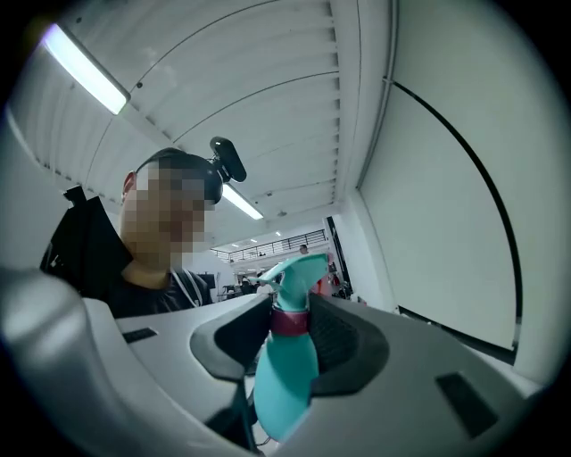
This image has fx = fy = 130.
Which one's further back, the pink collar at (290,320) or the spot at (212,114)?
The spot at (212,114).
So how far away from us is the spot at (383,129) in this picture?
1.01 metres.
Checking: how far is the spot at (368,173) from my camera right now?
1.69 metres.
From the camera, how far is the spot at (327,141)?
1.59 metres.
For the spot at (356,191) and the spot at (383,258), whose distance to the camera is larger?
The spot at (356,191).
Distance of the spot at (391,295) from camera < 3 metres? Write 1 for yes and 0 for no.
1
